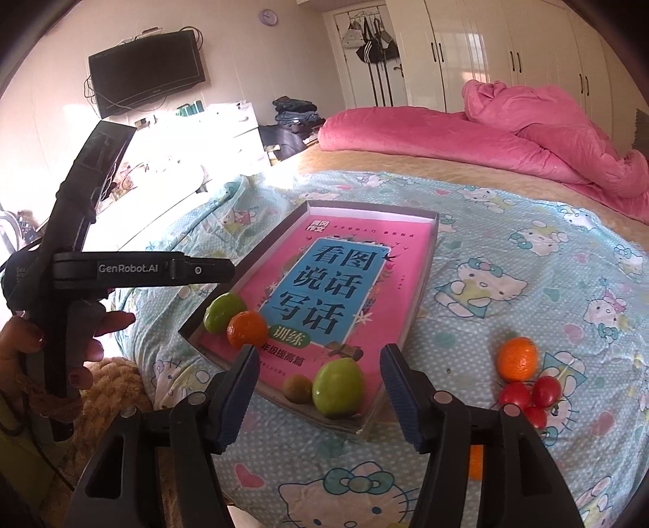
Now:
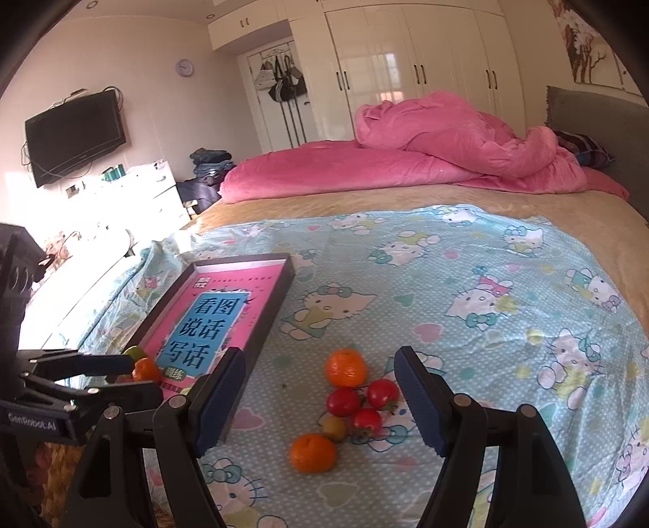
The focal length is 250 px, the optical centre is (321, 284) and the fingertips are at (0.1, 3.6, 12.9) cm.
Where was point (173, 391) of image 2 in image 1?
[289, 361]
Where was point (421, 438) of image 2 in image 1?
[566, 442]
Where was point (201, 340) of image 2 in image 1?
[330, 296]
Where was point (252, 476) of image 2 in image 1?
[407, 485]
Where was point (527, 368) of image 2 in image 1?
[634, 388]
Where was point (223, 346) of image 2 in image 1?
[365, 309]
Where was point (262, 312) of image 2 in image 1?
[418, 275]
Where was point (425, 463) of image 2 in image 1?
[569, 466]
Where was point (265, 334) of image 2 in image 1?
[419, 302]
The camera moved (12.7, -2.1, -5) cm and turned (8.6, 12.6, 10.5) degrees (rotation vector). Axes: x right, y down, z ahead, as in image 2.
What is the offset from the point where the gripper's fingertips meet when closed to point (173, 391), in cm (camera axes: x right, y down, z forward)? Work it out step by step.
Same point in image 1: (289, 361)
Lens distortion: too large to triangulate
Estimated depth ~ 25.5 cm
Right of the camera ~ -18.8 cm
Down from the camera ~ 13.6 cm
From the fingertips = (right, down, depth) - fingertips = (-18.8, 13.6, 25.5) - (0.1, 3.6, 12.9) = (-18.9, 10.0, 12.6) cm
If I closed now, would that point be between the fingertips? no
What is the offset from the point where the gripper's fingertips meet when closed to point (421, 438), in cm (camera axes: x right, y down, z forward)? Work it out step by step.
Same point in image 1: (566, 442)
Lens distortion: too large to triangulate
Estimated depth ~ 17.6 cm
Right of the camera ~ 8.7 cm
Down from the camera ~ 13.6 cm
From the fingertips = (right, down, depth) - fingertips = (8.7, 13.6, 17.6) - (0.1, 3.6, 12.9) = (8.6, 10.0, 4.7) cm
If I closed now, would that point be between the fingertips? no
